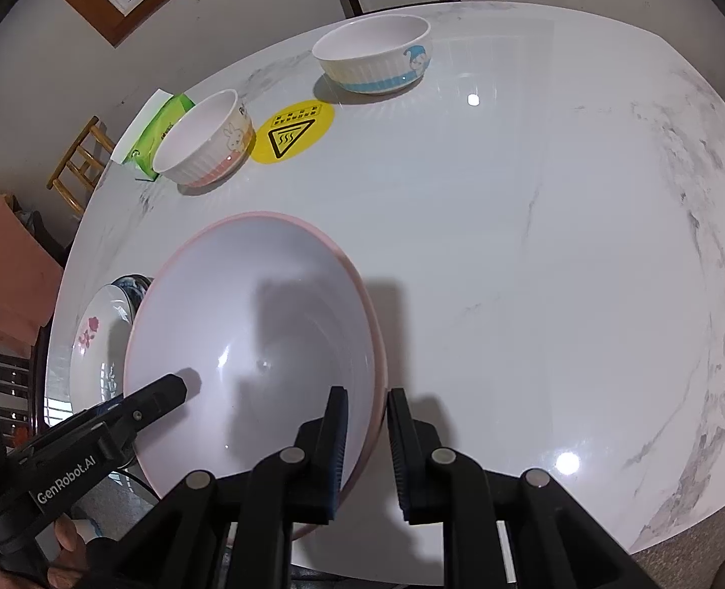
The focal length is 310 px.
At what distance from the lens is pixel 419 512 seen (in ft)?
0.20

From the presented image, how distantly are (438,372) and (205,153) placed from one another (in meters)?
0.26

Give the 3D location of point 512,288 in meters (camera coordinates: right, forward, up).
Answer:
(0.090, 0.170, 0.004)

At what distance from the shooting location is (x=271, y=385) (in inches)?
6.92

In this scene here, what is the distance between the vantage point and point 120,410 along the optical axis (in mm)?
104

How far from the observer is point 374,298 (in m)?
0.20

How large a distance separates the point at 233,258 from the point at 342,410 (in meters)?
0.10

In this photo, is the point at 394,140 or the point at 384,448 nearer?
the point at 384,448

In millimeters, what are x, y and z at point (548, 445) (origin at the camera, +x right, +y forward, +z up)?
(104, 134, -83)

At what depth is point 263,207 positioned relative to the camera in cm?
25.5

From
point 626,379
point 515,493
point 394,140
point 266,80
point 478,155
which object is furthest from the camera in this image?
point 266,80

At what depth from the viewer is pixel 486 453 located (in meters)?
0.14

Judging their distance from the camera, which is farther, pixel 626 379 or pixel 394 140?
pixel 394 140

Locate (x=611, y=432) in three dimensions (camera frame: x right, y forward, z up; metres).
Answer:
(0.146, 0.123, -0.077)

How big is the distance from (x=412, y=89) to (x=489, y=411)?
28.8 centimetres

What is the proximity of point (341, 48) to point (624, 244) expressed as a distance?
0.32 m

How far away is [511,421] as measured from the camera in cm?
14.6

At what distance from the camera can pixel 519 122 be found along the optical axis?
208 mm

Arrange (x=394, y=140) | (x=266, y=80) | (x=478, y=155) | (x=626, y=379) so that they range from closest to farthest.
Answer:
(x=626, y=379), (x=478, y=155), (x=394, y=140), (x=266, y=80)

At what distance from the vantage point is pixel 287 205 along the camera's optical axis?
246 mm

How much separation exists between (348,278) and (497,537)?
0.10 metres

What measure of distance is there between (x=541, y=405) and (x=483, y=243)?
0.10 m

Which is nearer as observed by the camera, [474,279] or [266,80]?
[474,279]
